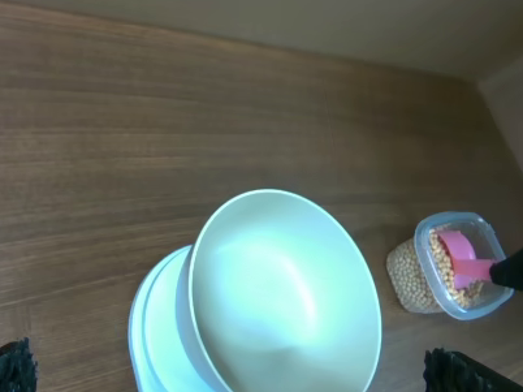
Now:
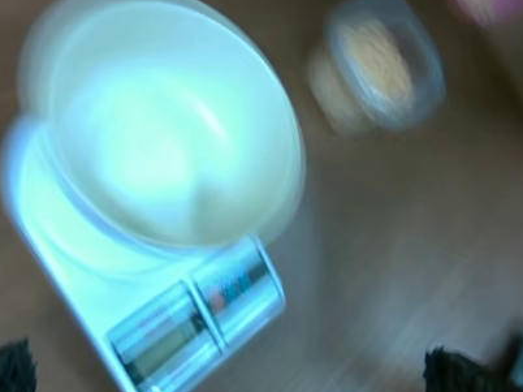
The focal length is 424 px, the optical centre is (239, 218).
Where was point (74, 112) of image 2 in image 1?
[199, 263]
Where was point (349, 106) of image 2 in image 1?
[420, 291]
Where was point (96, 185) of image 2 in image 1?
[201, 329]
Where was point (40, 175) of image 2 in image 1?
[160, 310]
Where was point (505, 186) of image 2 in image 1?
out of view
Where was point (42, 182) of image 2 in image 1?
[160, 317]
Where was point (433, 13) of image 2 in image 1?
[505, 211]
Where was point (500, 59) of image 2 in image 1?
out of view
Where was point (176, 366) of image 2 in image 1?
out of view
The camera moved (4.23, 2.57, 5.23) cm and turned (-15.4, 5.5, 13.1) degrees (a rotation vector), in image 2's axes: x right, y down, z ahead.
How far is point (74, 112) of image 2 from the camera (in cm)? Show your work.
Same point in image 1: (199, 263)
Lens distortion: small
With the camera's turn undone = (199, 263) rotated by (15.4, -5.5, -13.1) degrees = (156, 162)
Shift in x = 156 - 74 = 82 px
Pixels from centre = 156 - 239 = -83 px
Depth = (focal length * move right - pixels from centre * move ahead) / shift = (424 * 4.23 - (-83) * 5.23) / 82 = (1793.52 - (-434.09)) / 82 = 2227.61 / 82 = 27.2 cm
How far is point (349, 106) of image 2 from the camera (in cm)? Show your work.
Same point in image 1: (420, 291)
Lens distortion: small
With the camera's turn undone = (420, 291) rotated by (15.4, -5.5, -13.1) degrees = (373, 140)
Shift in y = 140 - 106 = 34 px
Pixels from centre = 140 - 218 = -78 px
Depth = (focal length * move down - pixels from centre * move ahead) / shift = (424 * 2.57 - (-78) * 5.23) / 34 = (1089.68 - (-407.94)) / 34 = 1497.62 / 34 = 44.0 cm
